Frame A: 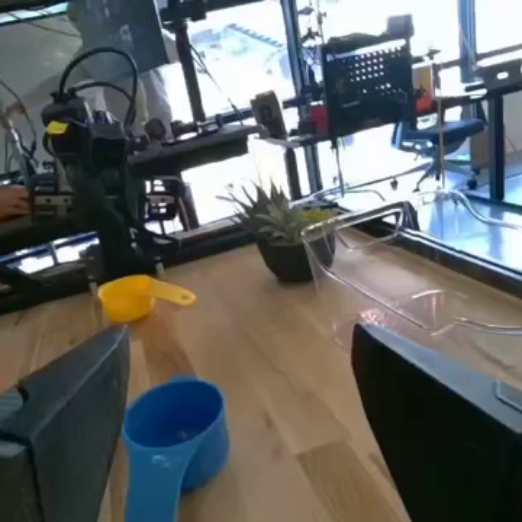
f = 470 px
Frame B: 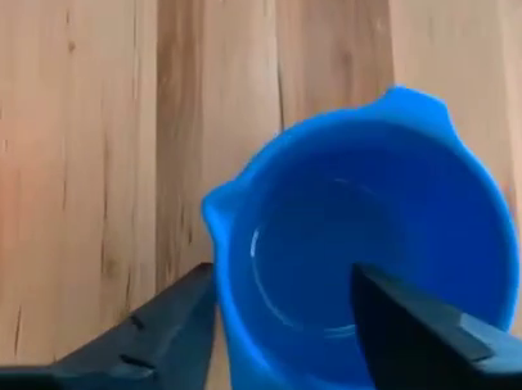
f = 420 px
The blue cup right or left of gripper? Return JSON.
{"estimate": "right"}
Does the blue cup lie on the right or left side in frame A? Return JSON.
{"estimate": "left"}
